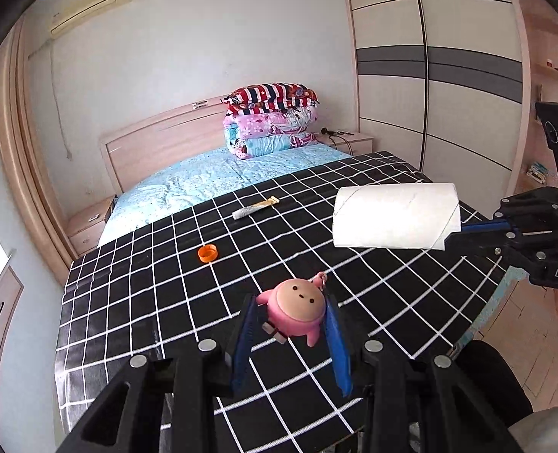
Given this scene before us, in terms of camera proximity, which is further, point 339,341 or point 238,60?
point 238,60

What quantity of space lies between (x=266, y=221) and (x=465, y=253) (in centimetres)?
32.8

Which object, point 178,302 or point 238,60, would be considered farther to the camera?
point 238,60

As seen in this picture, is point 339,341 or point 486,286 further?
point 486,286

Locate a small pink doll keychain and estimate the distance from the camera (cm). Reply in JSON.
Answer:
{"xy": [297, 310], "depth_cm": 10.4}

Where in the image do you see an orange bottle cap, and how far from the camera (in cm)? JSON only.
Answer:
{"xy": [207, 253], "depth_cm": 35.2}

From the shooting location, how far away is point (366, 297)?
10.21 inches

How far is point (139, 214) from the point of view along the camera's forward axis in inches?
45.51

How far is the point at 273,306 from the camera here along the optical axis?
0.109 metres

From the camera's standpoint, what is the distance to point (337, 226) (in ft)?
0.567

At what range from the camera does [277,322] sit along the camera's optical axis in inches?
4.23

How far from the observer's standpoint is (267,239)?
14.59 inches

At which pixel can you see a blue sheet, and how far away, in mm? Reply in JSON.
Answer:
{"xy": [192, 181], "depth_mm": 1388}

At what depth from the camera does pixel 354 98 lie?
2.110m

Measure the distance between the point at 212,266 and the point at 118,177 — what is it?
1.819 metres

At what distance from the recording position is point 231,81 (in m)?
1.621

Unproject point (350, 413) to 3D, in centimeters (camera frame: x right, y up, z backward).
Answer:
(6.2, -16.6, -15.3)

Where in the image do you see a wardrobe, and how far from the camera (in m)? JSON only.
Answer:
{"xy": [436, 78], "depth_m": 1.235}

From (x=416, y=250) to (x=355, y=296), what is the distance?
134 mm

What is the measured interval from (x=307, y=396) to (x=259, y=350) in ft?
0.234

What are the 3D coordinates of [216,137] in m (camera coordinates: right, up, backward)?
(-0.521, 0.743, -1.815)

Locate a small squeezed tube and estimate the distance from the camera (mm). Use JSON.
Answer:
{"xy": [255, 208], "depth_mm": 435}

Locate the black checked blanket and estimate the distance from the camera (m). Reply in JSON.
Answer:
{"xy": [138, 299], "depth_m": 0.293}
